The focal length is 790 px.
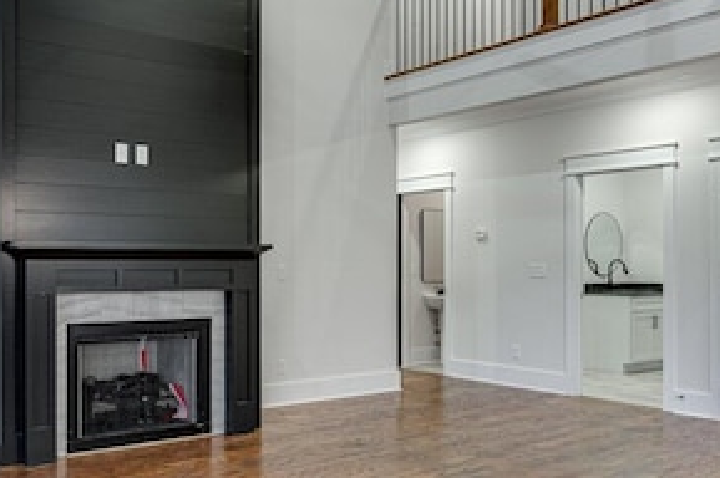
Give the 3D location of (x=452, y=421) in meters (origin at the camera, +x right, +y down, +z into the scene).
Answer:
(0.68, 1.39, 6.05)

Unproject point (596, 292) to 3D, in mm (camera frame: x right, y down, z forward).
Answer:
(2486, 585, 8747)

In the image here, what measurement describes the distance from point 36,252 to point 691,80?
5.03m

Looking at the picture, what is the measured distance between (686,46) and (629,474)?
2739mm

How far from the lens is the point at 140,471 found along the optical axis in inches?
178

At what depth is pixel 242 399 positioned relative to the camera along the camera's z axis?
221 inches

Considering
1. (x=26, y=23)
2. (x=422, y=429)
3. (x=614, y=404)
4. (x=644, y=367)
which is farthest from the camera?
(x=644, y=367)

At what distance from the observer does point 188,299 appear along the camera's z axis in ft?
17.8

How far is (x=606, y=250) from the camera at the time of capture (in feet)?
31.3

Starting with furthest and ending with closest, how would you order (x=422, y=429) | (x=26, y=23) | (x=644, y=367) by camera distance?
1. (x=644, y=367)
2. (x=422, y=429)
3. (x=26, y=23)

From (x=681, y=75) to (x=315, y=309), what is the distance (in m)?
3.43

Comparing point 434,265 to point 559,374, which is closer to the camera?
point 559,374

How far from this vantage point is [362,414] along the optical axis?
6.30 meters

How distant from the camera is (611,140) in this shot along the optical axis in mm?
7052

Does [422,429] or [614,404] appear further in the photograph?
[614,404]

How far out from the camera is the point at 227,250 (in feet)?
18.2

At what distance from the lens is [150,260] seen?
519 cm

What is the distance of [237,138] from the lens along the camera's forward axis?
5.83 meters

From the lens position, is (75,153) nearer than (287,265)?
Yes

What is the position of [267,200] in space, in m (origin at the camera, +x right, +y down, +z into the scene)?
(-0.80, -0.32, 6.72)

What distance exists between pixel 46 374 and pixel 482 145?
4.91m

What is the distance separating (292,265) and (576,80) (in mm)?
2672

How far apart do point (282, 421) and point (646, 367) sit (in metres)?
4.67
